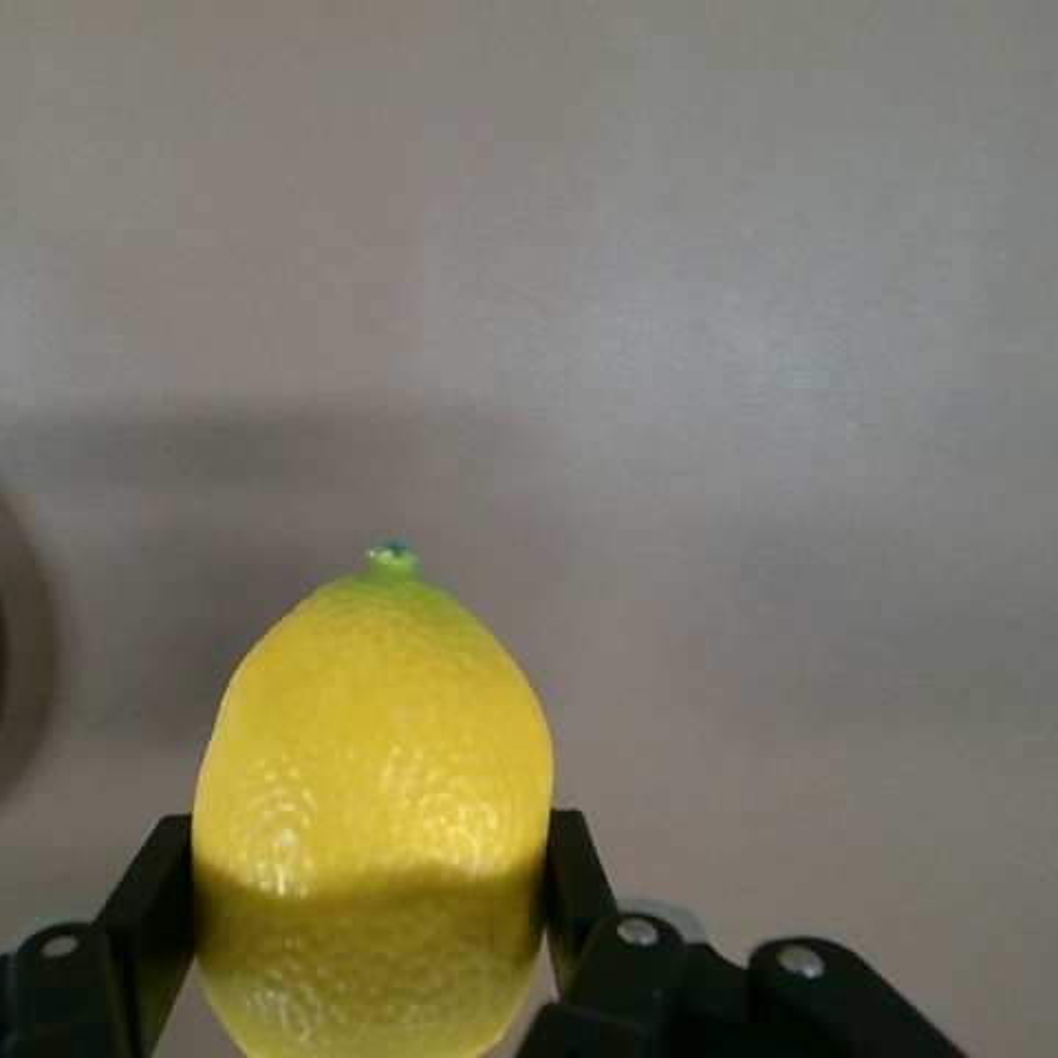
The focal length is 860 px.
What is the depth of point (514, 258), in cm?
31.5
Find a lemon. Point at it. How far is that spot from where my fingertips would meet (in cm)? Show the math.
Where the fingertips would meet: pixel (372, 843), depth ~ 16.4 cm
Lemon: pixel (371, 810), depth ~ 12.0 cm
Ahead = object depth - fingertip depth = 12.0 - 16.4 = -4.4 cm
Right of the fingertips ~ 0.3 cm
Down from the fingertips ~ -2.1 cm
Straight-line distance = sqrt(ahead**2 + right**2 + down**2) = sqrt((-4.4)**2 + 0.3**2 + (-2.1)**2) = 4.9 cm
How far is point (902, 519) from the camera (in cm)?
32.1
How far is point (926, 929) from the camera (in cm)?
34.5
